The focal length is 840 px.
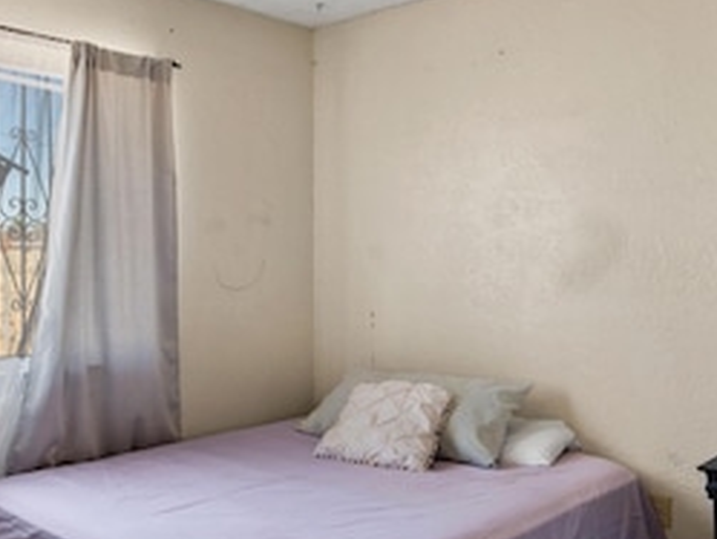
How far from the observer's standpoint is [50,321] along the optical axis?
296 centimetres

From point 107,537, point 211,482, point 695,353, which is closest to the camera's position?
point 107,537

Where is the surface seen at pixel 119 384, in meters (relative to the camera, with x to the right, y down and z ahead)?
(-0.96, 0.46, 3.22)

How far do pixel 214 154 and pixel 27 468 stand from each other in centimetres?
164

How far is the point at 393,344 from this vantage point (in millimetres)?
4098

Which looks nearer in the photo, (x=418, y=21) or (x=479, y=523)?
(x=479, y=523)

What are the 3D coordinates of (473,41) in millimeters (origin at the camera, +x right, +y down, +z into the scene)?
(468, -1006, 3849)

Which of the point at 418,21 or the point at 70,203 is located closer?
the point at 70,203

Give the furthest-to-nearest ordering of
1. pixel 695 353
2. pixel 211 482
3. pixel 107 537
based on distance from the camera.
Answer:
1. pixel 695 353
2. pixel 211 482
3. pixel 107 537

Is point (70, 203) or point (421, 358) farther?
point (421, 358)

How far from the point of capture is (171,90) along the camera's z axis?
3529 mm

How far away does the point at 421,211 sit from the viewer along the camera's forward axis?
4012 mm

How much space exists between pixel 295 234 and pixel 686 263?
1.72 meters

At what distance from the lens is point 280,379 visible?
13.6 feet

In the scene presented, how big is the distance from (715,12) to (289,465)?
7.35 feet

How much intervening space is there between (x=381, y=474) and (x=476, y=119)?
163 centimetres

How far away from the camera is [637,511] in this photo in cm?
334

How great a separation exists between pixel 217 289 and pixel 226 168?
1.86ft

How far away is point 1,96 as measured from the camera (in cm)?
283

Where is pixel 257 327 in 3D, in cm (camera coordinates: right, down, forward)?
(-51, 27, 403)

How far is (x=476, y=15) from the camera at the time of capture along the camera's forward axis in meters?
3.83

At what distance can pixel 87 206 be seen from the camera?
3083 mm

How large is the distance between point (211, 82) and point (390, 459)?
6.00ft
